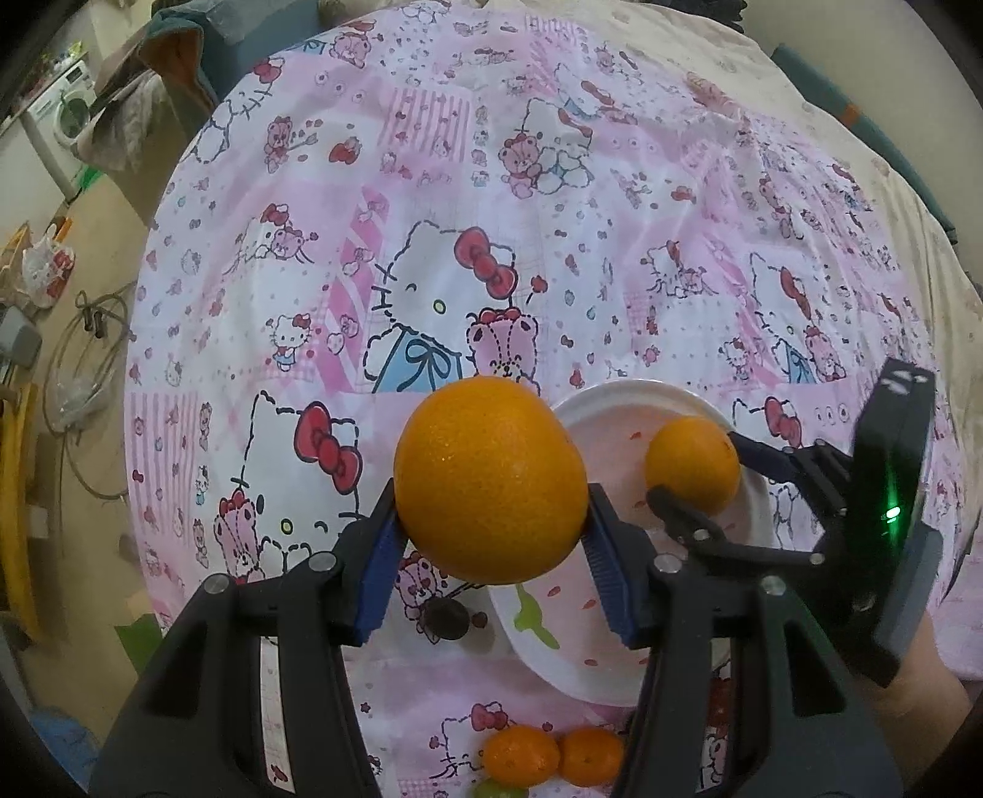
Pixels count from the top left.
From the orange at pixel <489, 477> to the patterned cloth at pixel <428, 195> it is 25.5 centimeters.
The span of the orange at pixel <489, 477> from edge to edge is 5.0 centimeters.
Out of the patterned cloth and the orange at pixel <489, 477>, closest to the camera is the orange.
